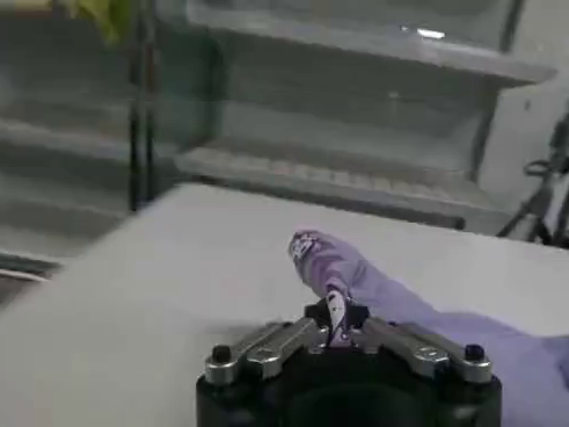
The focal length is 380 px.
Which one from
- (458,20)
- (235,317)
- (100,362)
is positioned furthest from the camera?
(458,20)

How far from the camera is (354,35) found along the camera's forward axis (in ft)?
2.954

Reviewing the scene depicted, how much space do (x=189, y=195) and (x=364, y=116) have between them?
86.1 cm

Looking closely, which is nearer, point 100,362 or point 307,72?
point 100,362

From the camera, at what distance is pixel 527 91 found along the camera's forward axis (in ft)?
3.287

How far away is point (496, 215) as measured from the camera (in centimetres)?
95.5

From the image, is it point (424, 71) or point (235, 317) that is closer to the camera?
point (235, 317)

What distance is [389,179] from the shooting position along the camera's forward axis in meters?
1.138

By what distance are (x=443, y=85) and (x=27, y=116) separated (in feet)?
4.290

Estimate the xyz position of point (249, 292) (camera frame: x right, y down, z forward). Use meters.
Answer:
(-0.033, 0.077, 0.375)

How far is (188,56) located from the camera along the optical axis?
104.8 cm

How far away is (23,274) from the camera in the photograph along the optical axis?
43.92 inches

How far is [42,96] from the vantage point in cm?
139.9

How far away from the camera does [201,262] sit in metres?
0.416

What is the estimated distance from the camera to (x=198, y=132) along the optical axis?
1214 millimetres

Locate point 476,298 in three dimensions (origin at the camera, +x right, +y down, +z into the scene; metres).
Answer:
(0.217, 0.096, 0.414)

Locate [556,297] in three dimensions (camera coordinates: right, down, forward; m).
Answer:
(0.333, 0.103, 0.440)

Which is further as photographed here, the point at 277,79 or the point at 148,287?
the point at 277,79

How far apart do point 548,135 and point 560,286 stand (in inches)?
22.12

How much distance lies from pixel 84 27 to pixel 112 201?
58.1cm

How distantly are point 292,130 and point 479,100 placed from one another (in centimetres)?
63.2

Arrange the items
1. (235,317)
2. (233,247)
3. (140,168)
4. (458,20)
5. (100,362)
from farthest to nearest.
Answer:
(458,20)
(140,168)
(233,247)
(235,317)
(100,362)

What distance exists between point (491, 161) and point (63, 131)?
4.395 feet
